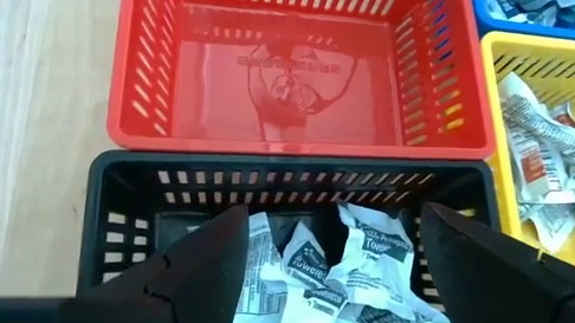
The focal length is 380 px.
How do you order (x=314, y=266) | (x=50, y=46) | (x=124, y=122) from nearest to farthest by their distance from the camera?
(x=124, y=122) < (x=314, y=266) < (x=50, y=46)

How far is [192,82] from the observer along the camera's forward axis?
0.652ft

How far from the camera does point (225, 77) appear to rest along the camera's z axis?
0.665ft

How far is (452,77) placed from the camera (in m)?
0.18

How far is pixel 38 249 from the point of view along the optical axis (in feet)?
0.55

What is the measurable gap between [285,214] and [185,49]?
102 mm

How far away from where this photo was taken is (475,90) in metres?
0.17

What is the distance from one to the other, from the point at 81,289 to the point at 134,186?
41 mm

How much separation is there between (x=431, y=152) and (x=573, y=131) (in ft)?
0.34

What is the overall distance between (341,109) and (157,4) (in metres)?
0.10

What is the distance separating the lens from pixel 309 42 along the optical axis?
217 mm

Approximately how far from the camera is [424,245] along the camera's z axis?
10.4 cm

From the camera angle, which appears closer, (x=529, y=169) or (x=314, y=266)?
(x=314, y=266)

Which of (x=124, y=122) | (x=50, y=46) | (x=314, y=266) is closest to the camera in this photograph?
(x=124, y=122)

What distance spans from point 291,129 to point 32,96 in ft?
0.41

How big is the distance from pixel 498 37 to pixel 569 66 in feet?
0.18

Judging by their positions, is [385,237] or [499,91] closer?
[385,237]

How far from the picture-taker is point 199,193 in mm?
163

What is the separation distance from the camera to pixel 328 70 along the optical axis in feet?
0.70

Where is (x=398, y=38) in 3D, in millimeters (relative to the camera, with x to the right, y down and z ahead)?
(65, -72, 221)

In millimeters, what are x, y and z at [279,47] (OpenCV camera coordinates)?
(-4, -63, 213)

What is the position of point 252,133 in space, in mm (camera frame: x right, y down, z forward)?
(-18, -15, 198)
